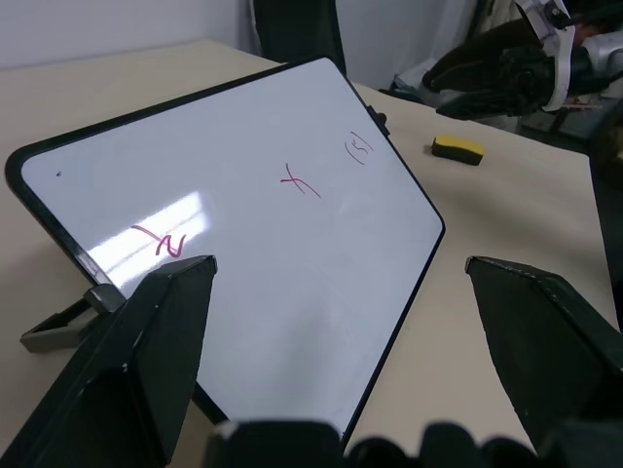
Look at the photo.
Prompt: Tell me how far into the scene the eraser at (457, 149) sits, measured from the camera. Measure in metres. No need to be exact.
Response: 0.54

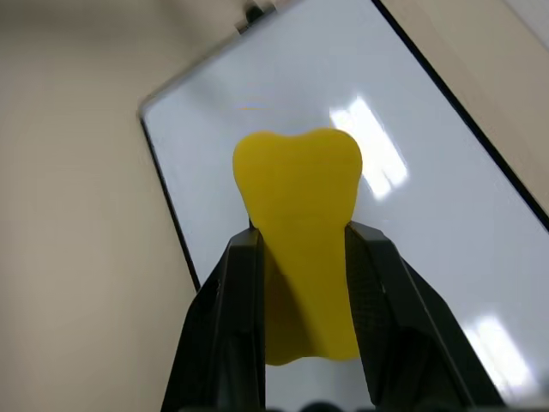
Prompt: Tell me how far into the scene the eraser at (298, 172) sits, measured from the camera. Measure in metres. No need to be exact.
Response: 0.10

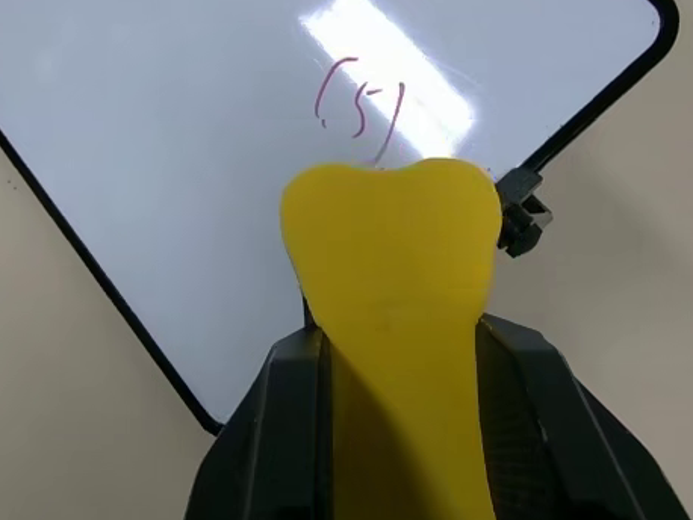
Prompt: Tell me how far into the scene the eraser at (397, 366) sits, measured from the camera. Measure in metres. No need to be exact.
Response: 0.09

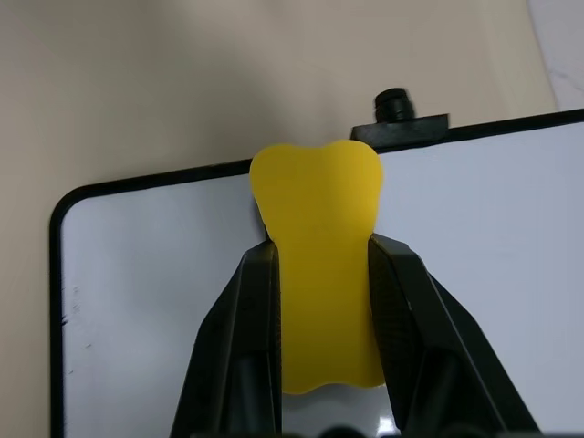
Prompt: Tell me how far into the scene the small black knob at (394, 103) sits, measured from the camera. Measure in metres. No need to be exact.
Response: 0.11

